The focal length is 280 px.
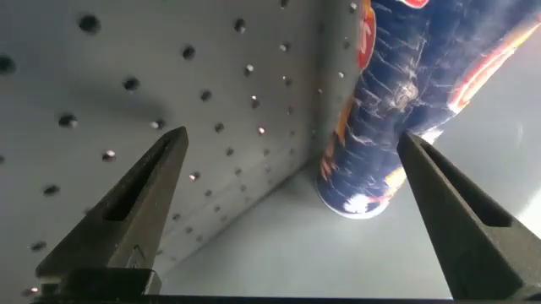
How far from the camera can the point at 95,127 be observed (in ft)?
0.33

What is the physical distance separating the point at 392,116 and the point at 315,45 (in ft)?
0.19

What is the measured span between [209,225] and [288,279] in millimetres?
71

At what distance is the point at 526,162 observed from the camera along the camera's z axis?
26.3 centimetres

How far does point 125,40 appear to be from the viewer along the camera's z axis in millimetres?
88

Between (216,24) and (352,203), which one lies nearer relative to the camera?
(216,24)

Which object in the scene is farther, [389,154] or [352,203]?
[352,203]

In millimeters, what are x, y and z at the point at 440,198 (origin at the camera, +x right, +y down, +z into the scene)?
(57, 14, 94)

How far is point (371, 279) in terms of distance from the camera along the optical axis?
204 millimetres

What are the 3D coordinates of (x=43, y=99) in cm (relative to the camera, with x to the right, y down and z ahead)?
(-7.0, -1.8, 8.5)

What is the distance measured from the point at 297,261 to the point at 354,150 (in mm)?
102

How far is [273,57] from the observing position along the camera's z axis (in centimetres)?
13.6

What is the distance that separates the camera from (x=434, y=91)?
111 mm

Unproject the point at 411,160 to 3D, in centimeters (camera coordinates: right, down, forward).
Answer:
(5.7, 0.2, 11.5)

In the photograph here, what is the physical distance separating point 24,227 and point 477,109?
0.38m

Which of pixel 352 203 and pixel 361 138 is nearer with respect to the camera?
pixel 361 138

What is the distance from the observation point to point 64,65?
8.2 cm

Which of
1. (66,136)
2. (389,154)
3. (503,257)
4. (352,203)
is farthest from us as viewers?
(352,203)

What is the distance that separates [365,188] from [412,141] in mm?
73

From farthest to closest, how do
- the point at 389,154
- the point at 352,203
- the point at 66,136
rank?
the point at 352,203
the point at 389,154
the point at 66,136

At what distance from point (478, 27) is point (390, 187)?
11.1 centimetres

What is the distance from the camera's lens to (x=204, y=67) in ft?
0.37

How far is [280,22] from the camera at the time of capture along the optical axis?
124mm
